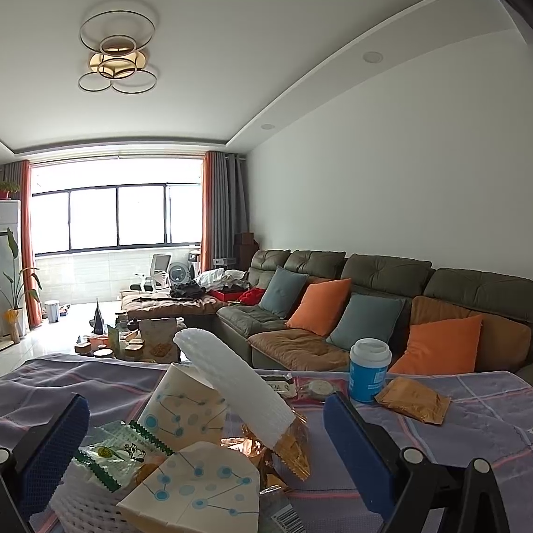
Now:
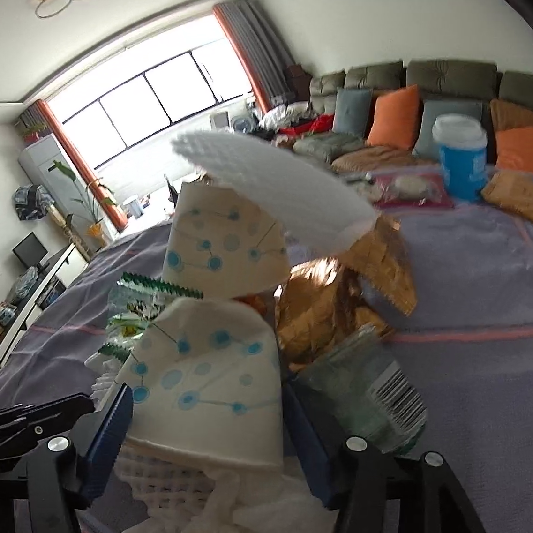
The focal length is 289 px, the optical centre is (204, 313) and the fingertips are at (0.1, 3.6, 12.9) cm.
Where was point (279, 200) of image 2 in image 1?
[244, 407]
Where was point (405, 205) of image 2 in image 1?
[313, 403]
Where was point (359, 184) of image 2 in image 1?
[280, 382]
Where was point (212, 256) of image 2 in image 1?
[179, 427]
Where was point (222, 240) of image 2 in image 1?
[188, 417]
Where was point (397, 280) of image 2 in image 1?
[299, 460]
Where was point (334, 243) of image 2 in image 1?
[268, 438]
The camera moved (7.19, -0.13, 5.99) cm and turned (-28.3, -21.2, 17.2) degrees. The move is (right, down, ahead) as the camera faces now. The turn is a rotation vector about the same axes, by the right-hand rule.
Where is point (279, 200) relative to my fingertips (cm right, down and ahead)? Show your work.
Match in image 1: (244, 407)
Lens distortion: noticeable, but triangulation still works here
With the camera's turn undone = (244, 407) rotated by (28.3, 21.2, -17.2) degrees = (370, 228)
Parallax in x = 370 − 279 = 91 px
Pixels from centre = 370 − 204 = 166 px
Depth = (focal length × move right − pixels from centre × move ahead) ÷ parallax = (289 × 7.19 − 166 × 5.99) ÷ 91 = (2077.91 − 994.34) ÷ 91 = 1083.57 ÷ 91 = 11.9 cm
Right of the camera ≈ 3.4 cm
Down from the camera ≈ -5.1 cm
From the fingertips = (right, down, depth) − fingertips = (3.4, -5.1, 11.9) − (0.1, 3.6, 12.9) = (3.3, -8.7, -1.0) cm
Between the fingers? no
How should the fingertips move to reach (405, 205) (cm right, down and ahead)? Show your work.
Match in image 1: (313, 403)
Lens distortion: too large to triangulate
Estimated depth ≈ 21.3 cm
Right of the camera ≈ 19.3 cm
Down from the camera ≈ -10.3 cm
From the fingertips = (right, down, depth) − fingertips = (19.3, -10.3, 21.3) − (0.1, 3.6, 12.9) = (19.2, -13.9, 8.4) cm
Between the fingers? no
